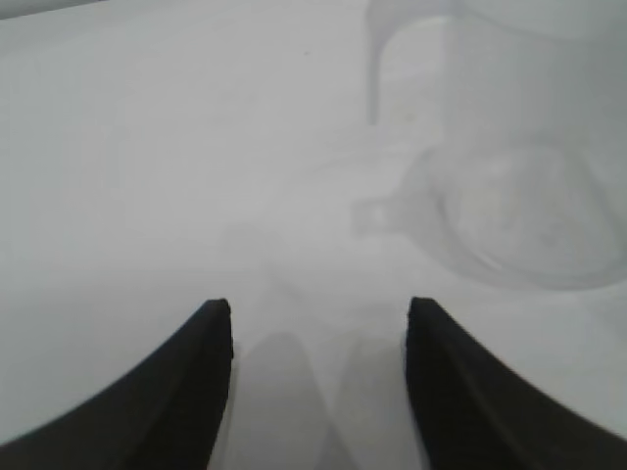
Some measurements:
What's the depth of the spot at x=18, y=384 in this frame? No need to be exact. -> 14 cm
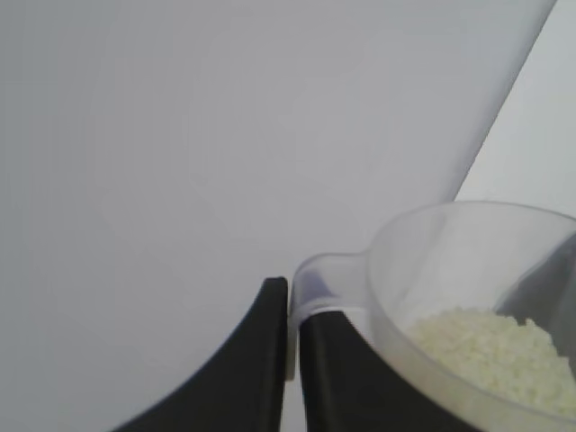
What's the depth of the spot at x=528, y=134 in this frame? No need to be exact. -> 52 cm
